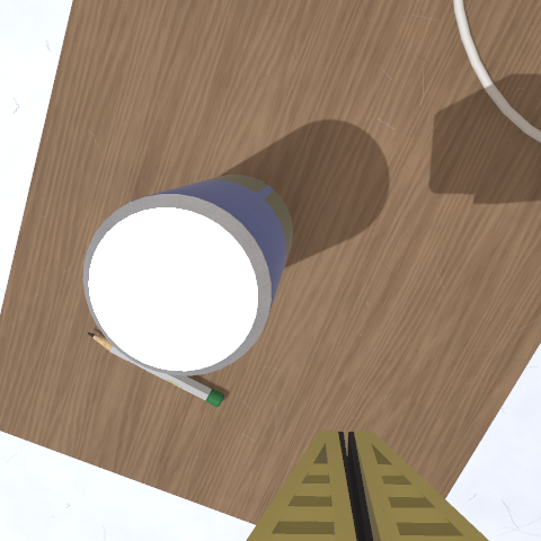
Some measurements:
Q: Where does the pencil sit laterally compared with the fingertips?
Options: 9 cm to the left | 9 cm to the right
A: 9 cm to the left
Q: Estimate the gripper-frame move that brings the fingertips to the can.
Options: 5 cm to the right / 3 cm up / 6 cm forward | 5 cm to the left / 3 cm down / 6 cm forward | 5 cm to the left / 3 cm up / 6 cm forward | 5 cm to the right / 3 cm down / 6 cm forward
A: 5 cm to the left / 3 cm up / 6 cm forward
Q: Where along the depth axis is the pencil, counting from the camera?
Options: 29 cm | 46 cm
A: 29 cm
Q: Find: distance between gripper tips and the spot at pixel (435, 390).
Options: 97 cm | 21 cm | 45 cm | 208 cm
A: 21 cm
